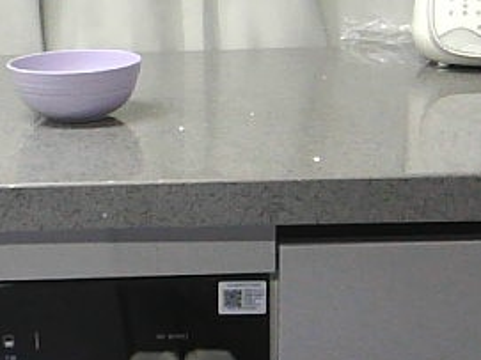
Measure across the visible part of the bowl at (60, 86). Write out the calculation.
Real span ~ 11.6 cm
Edges: (15, 86), (134, 86)
Apparent span = 134 - 15 = 119 px
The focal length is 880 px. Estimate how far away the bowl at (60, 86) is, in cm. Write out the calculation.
Depth = focal length * real span / apparent span = 880 * 11.6 / 119 = 85.8 cm
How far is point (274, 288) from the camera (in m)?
0.734
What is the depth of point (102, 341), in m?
0.751
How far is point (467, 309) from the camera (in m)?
0.734
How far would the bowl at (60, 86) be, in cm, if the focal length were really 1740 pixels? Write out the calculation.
Depth = focal length * real span / apparent span = 1740 * 11.6 / 119 = 169.6 cm
